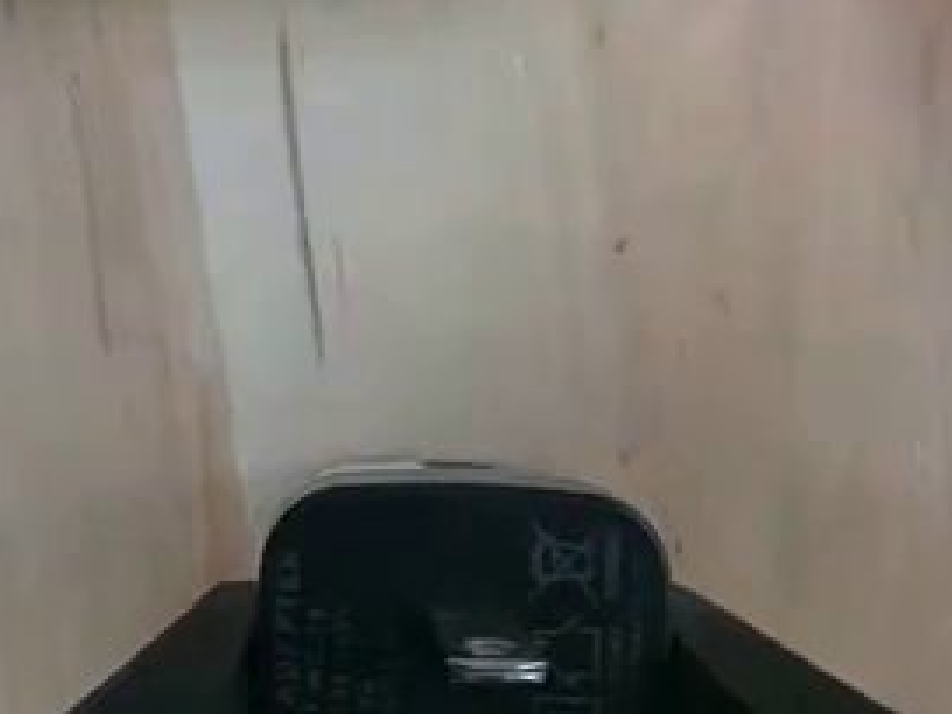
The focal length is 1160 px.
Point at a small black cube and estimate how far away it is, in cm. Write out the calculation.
Position in the image: (463, 684)
Endpoints: (250, 682), (663, 682)
Size in the image = 663 - 250 = 413 px
Actual size ≈ 3.2 cm
Depth = focal length · actual size / size in the image = 1160 · 3.2 / 413 = 9.0 cm
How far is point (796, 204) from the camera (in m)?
0.124
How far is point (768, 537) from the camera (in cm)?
12.5
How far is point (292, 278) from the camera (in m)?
0.127
